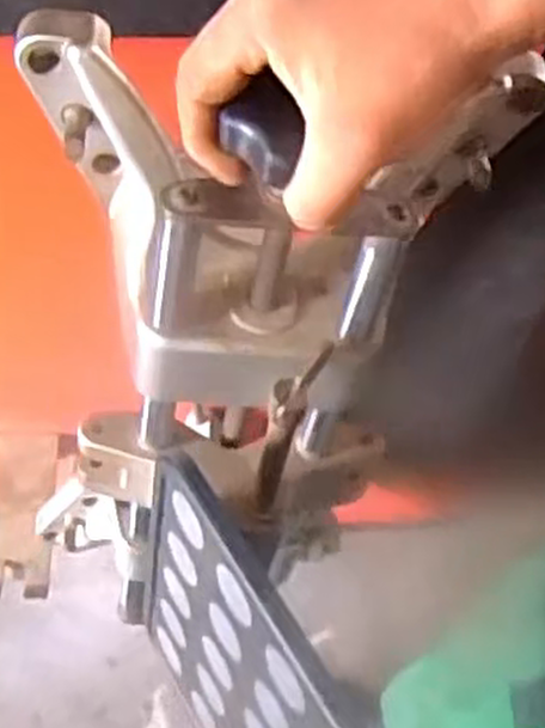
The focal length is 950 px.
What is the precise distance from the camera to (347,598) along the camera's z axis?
1.319 metres

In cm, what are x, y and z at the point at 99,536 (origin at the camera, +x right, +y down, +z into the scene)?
(-13.2, 12.9, 73.6)

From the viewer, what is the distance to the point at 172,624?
545 mm

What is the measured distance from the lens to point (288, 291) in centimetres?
48.3

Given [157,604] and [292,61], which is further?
[157,604]

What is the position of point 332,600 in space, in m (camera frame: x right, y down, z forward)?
(0.076, 0.306, 1.314)

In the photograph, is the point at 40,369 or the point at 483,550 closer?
the point at 40,369

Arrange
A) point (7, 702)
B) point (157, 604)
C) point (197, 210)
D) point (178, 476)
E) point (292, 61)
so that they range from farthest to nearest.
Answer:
1. point (7, 702)
2. point (157, 604)
3. point (178, 476)
4. point (197, 210)
5. point (292, 61)

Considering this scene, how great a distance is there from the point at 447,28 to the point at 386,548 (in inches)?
41.95

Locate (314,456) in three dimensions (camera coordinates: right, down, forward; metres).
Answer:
(0.023, 0.050, 0.542)

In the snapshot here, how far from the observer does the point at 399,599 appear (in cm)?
132.9

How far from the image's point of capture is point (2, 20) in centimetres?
47.7

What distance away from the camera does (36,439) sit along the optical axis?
0.978 m

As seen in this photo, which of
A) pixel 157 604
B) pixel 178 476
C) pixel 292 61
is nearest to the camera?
pixel 292 61

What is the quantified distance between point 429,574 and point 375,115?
1079mm

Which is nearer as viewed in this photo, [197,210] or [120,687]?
[197,210]

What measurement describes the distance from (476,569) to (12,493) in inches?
26.48

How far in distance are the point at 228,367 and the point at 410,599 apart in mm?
939

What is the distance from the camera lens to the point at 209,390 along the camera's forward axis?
47.5cm

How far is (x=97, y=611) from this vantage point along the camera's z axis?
122.4 cm

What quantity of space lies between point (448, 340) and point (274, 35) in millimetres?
569

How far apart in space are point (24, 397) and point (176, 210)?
50.8 centimetres

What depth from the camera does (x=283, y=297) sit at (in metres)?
0.485
